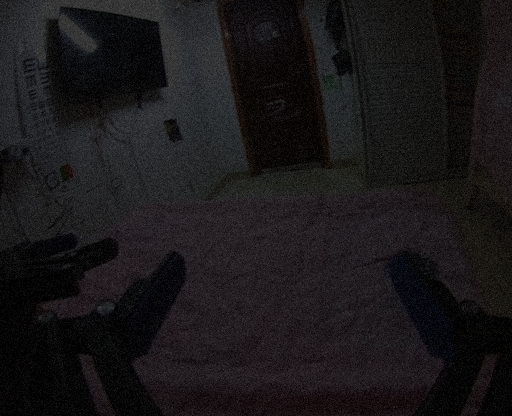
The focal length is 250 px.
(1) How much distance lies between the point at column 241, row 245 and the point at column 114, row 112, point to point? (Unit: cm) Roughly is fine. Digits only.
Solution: 140
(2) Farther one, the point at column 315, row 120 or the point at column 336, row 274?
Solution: point at column 315, row 120
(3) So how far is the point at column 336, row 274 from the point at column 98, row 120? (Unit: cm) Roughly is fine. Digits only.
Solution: 144
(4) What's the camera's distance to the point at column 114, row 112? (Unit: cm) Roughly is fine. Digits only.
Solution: 126
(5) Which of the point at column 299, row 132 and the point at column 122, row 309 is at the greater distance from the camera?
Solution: point at column 299, row 132
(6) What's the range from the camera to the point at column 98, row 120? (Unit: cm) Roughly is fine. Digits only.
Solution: 114
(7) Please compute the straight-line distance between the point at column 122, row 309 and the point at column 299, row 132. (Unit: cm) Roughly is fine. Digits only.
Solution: 268
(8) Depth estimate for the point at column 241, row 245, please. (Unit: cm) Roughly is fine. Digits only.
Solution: 32
